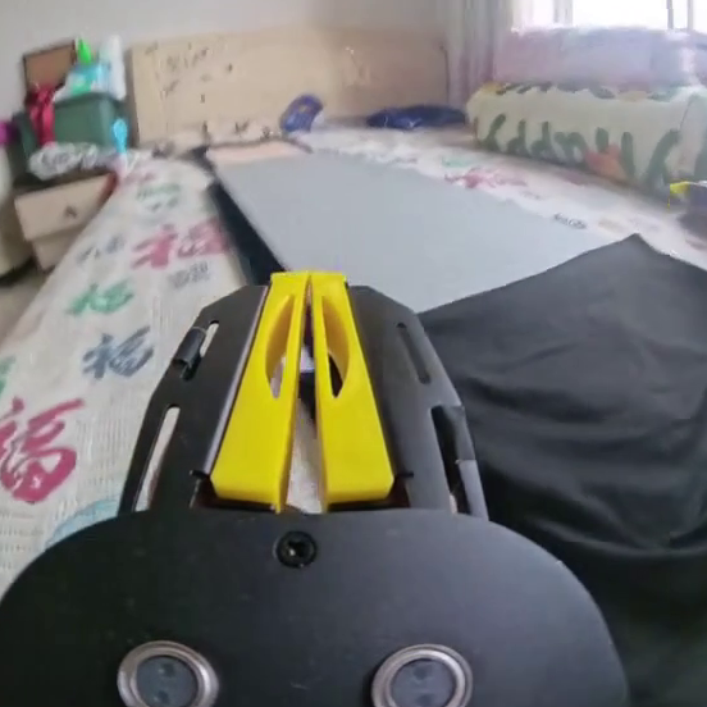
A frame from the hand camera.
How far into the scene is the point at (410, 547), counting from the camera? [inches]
2.2 in
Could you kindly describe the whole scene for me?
This is a bedroom seen from behind a black gripper with two yellow fingers. A bed with a pale cover printed with colourful Chinese characters holds a long flat grey surface and a dark piece of fabric. Further back are a light headboard, a bedside cabinet with items piled on it, folded bedding and a bright window.
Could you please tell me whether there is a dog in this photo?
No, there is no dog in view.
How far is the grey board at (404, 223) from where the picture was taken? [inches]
26.3 in
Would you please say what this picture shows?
The picture shows a gripper with yellow fingers over a bed, with a flat grey surface and a dark cloth lying ahead of it.
